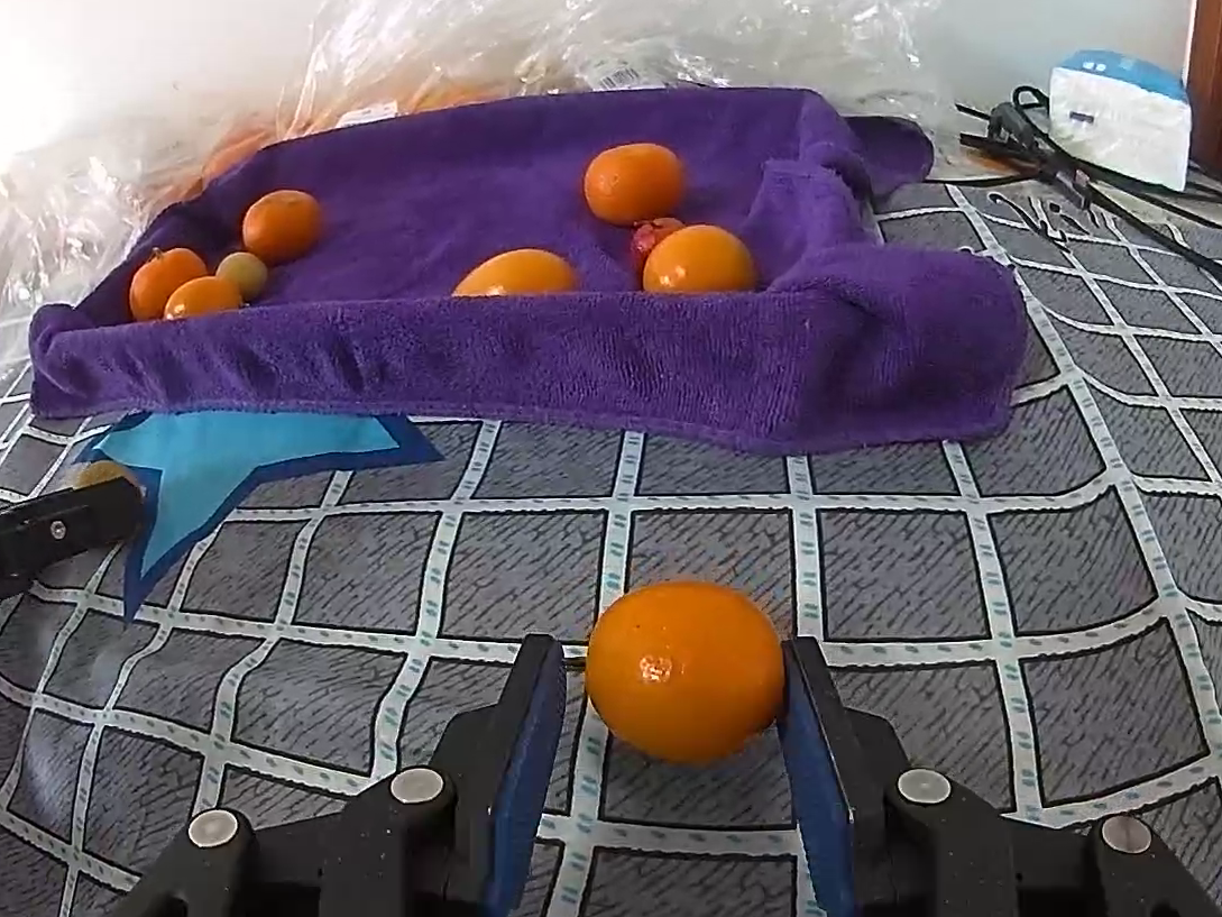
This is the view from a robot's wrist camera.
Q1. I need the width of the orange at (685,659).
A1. around 1.3 inches

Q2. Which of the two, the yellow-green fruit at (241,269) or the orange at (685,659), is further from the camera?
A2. the yellow-green fruit

